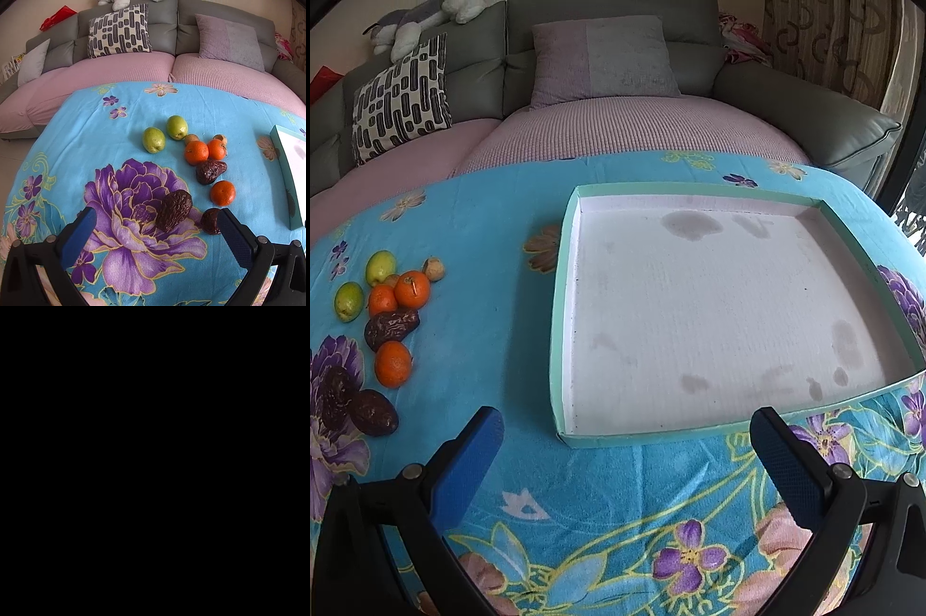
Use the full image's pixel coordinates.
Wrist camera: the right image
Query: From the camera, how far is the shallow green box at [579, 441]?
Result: 5.4 in
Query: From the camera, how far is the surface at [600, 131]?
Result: 18.0 in
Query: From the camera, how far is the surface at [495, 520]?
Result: 4.8 in
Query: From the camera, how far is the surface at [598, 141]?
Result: 17.4 in
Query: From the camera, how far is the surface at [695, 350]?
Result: 7.4 in
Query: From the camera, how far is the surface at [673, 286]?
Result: 8.8 in
